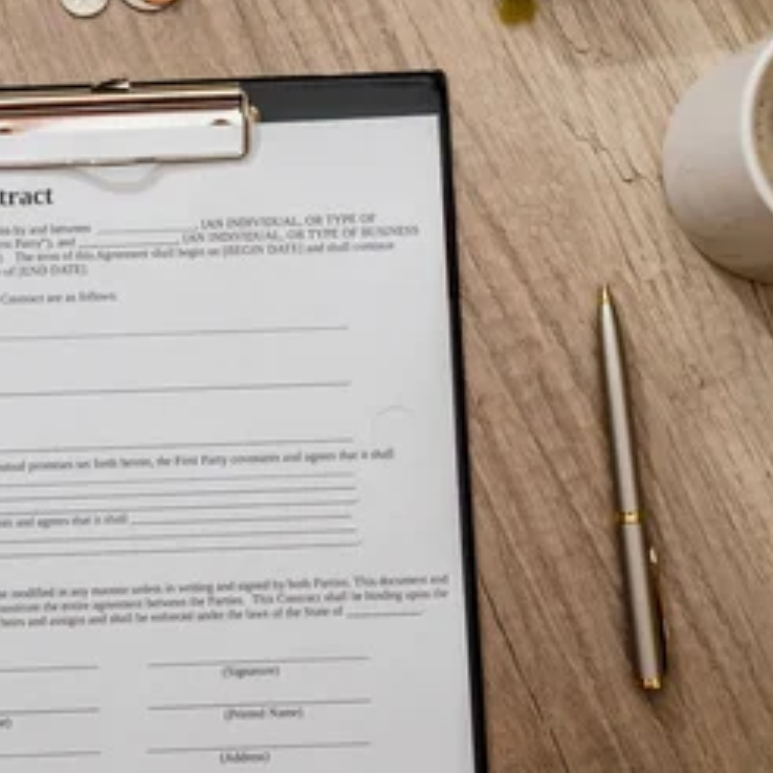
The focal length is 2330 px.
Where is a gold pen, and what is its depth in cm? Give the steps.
Pixel: (633, 510)
Opposite edges: (604, 290), (655, 689)
Span in pixels = √((655 − 604)² + (689 − 290)²) = 402 px
True span ≈ 13.5 cm
Depth = focal length × true span ÷ span in pixels = 2330 × 13.5 ÷ 402 = 78.2 cm
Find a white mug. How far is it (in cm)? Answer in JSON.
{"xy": [771, 224], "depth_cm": 73.3}
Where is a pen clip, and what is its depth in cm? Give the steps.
Pixel: (658, 611)
Opposite edges: (652, 542), (664, 674)
Span in pixels = √((664 − 652)² + (674 − 542)²) = 133 px
True span ≈ 4.5 cm
Depth = focal length × true span ÷ span in pixels = 2330 × 4.5 ÷ 133 = 78.8 cm
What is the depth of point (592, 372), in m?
0.798
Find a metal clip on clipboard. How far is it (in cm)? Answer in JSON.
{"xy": [114, 127], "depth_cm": 79.6}
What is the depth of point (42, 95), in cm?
80.1
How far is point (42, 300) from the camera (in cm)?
79.2
